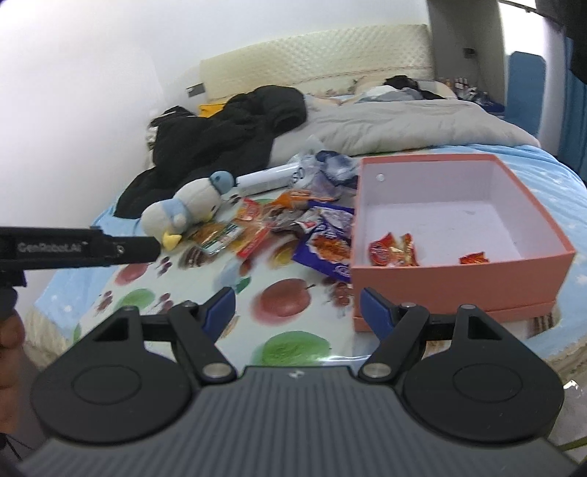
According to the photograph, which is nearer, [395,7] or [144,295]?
[144,295]

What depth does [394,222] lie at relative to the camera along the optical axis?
528 millimetres

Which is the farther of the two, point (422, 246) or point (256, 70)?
point (256, 70)

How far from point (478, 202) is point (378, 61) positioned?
1.649 metres

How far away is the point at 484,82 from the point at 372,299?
226.2cm

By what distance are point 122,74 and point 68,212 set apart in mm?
1117

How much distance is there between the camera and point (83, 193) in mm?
1194

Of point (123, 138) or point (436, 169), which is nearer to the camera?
point (436, 169)

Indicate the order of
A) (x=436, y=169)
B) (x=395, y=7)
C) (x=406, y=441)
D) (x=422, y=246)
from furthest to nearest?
1. (x=395, y=7)
2. (x=436, y=169)
3. (x=422, y=246)
4. (x=406, y=441)

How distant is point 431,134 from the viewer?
2.525ft

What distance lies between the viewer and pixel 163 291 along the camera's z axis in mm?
490

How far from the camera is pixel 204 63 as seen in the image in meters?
1.797

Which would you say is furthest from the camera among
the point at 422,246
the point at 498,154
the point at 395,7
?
the point at 395,7

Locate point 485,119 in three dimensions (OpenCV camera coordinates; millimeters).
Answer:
(704, -406, 782)

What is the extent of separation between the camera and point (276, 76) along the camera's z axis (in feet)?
5.920

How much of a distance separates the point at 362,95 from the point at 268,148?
2.524ft

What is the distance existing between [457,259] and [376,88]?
1186 millimetres

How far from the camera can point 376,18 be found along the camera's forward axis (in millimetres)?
1531

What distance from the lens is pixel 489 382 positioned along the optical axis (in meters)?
0.043

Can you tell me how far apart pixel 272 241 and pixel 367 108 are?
2.576ft

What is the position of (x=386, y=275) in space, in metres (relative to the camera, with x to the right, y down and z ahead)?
(0.094, 0.050, 0.275)

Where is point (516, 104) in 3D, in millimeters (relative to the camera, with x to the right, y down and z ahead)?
(1440, -817, 1214)

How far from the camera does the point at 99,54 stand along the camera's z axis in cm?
118.0
